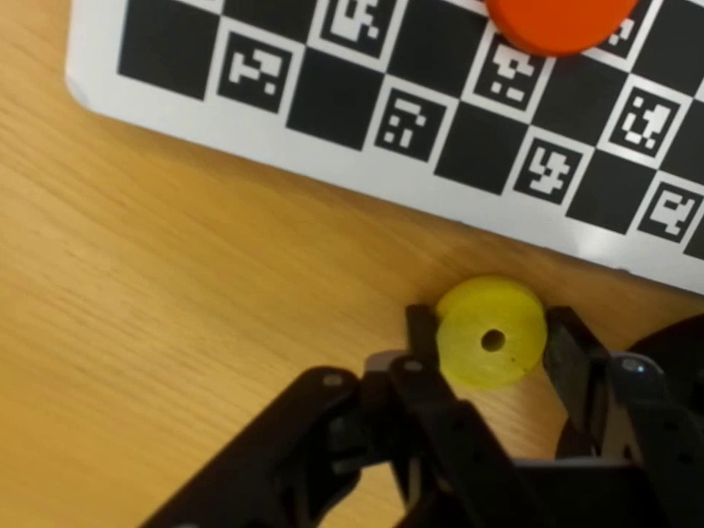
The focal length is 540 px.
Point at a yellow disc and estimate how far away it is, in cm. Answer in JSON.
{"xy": [490, 312], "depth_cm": 16.0}
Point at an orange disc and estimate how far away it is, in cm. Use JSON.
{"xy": [556, 28], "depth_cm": 12.2}
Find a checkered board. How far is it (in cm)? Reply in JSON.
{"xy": [637, 152], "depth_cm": 14.6}
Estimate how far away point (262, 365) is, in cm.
17.8
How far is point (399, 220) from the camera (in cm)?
16.2
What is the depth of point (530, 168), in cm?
14.4
